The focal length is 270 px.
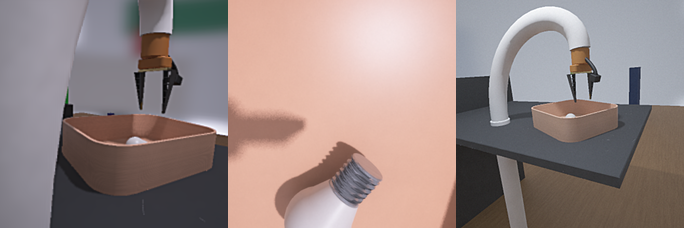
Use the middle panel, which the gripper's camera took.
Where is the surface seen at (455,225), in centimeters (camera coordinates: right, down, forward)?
(9.3, 9.3, 23.7)

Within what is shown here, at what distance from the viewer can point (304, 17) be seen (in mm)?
168

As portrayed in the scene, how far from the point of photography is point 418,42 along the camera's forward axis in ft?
0.60

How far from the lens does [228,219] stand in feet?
0.69

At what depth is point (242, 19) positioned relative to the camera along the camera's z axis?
0.534 feet

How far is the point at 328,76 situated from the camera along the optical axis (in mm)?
182

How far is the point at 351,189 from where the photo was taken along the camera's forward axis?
174 mm

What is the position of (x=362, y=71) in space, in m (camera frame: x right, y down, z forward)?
(0.014, -0.029, 0.184)

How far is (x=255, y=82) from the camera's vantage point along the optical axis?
177mm

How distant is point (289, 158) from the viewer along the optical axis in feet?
0.65

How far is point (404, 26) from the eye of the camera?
0.18 meters
